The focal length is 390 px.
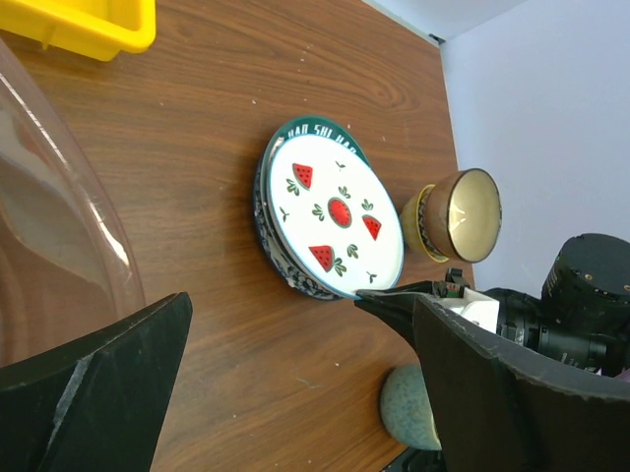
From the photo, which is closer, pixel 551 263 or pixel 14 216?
pixel 14 216

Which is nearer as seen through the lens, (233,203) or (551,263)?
(233,203)

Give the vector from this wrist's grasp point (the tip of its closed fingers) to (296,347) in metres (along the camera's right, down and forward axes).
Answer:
(-0.020, 0.099, 0.287)

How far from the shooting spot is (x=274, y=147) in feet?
1.33

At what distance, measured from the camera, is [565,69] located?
2.342ft

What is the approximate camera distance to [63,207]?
169 mm

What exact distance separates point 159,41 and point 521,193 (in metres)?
0.71

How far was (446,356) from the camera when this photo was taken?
111mm

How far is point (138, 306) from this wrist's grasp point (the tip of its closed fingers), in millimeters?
77

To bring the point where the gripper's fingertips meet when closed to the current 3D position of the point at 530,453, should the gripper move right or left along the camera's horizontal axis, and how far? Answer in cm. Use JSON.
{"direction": "right", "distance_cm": 4.6}

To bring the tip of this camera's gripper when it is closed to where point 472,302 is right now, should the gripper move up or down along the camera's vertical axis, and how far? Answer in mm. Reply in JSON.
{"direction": "down", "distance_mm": 22}

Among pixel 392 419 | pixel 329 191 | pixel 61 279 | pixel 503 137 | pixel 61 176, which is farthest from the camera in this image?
pixel 503 137

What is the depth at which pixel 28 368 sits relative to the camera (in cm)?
7.8

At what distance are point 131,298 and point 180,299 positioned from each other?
0.146 ft

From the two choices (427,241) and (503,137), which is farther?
(503,137)

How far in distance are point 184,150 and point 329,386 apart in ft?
1.03

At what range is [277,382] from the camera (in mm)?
411

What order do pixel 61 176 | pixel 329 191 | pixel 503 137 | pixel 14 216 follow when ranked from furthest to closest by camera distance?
1. pixel 503 137
2. pixel 329 191
3. pixel 14 216
4. pixel 61 176

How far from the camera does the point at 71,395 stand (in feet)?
0.25

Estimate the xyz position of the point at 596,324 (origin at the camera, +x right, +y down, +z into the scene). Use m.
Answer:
(0.197, 0.061, 0.272)

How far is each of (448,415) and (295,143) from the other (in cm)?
36.2

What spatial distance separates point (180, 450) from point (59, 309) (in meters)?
0.16

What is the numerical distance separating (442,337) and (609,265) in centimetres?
21.2

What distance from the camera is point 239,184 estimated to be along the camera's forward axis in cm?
40.7

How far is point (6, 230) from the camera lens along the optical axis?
25.0 centimetres

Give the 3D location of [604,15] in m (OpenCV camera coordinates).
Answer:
(0.498, -0.394, 0.668)

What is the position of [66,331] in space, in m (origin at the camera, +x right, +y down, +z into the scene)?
(-0.189, 0.069, 0.281)
